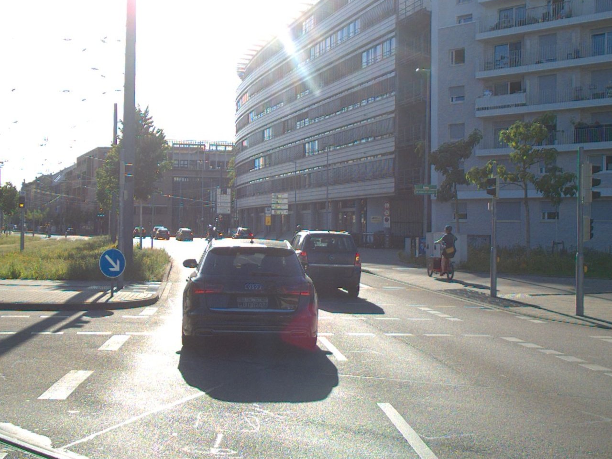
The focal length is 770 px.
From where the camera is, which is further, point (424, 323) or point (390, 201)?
point (390, 201)

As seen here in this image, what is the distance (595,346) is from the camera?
40.0ft

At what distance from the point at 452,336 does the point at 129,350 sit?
5472 mm

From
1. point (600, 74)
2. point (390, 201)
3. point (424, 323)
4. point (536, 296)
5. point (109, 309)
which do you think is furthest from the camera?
point (390, 201)

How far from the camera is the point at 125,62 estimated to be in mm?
24487

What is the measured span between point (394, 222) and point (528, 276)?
43313 mm

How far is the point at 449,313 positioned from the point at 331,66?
6243 cm

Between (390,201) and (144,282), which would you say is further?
(390,201)

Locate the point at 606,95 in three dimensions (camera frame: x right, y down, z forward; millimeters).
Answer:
(20045, -8509, 51745)

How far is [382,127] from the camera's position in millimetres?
66481

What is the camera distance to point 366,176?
228ft

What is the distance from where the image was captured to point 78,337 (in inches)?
447

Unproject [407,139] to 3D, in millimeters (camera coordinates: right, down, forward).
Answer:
(8554, -7216, 65275)

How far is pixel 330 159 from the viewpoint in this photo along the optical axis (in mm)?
77476

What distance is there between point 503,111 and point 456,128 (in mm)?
4220

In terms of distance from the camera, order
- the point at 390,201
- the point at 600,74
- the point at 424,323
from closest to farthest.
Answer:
1. the point at 424,323
2. the point at 600,74
3. the point at 390,201

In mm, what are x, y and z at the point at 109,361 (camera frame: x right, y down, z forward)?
(-2347, 1498, 9195)

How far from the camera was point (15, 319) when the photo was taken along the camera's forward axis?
45.9 feet

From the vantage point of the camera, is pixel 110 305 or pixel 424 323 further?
pixel 110 305

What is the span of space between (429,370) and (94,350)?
428 centimetres

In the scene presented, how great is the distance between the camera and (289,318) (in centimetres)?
938

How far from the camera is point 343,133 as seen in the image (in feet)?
244

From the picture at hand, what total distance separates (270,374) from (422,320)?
292 inches
